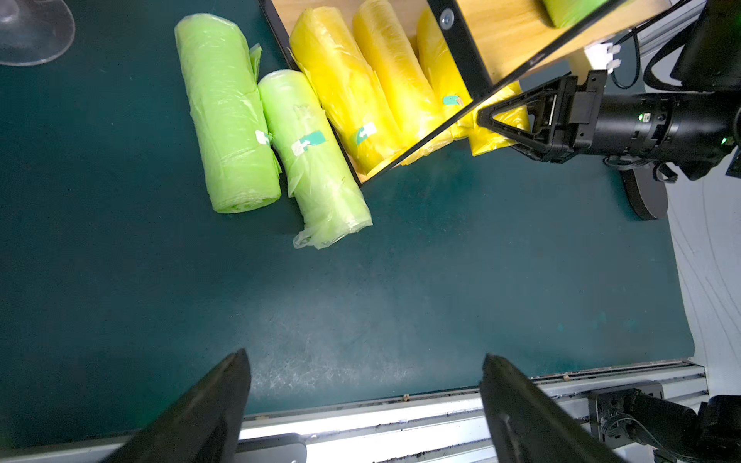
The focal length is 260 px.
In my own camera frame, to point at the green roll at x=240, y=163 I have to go up.
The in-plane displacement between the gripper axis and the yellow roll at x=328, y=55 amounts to 32 mm left and 107 mm up.
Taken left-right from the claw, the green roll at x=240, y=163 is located 90 mm left.
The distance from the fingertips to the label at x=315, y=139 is 169 mm.
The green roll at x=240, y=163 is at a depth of 187 mm.
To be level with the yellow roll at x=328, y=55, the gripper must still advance 191 mm.
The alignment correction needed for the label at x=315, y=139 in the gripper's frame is 42 mm left and 50 mm up.
